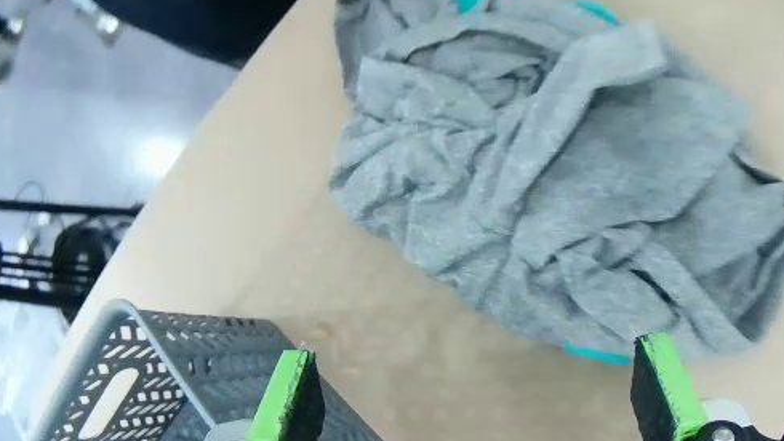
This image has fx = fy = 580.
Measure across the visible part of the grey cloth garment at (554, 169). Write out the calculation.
Real size: about 16.7 cm
Endpoints: (507, 326), (601, 17)
Size in pixels = sqrt((601 - 507)^2 + (326 - 17)^2) = 323 px
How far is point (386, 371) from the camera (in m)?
0.342
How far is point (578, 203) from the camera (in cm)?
24.7
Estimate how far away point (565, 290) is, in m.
0.249
